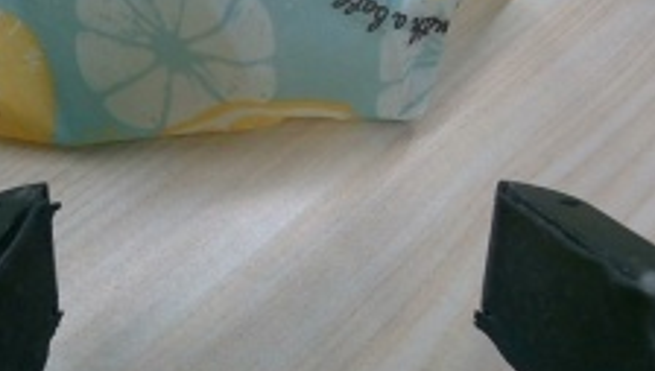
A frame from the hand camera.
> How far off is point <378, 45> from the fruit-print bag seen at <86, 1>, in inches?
2.4 in
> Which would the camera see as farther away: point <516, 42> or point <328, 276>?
point <516, 42>
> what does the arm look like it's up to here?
It seems to be moving in with open jaws to pick up something from the table.
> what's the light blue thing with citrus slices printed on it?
It looks like a soft bag or packet with a lemon print and some black script lettering.
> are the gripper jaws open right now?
Yes, they're wide apart.
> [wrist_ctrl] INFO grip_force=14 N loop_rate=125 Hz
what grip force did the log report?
14 N
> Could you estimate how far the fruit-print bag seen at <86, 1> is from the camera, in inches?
4.7 in
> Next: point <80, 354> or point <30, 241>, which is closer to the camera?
point <30, 241>
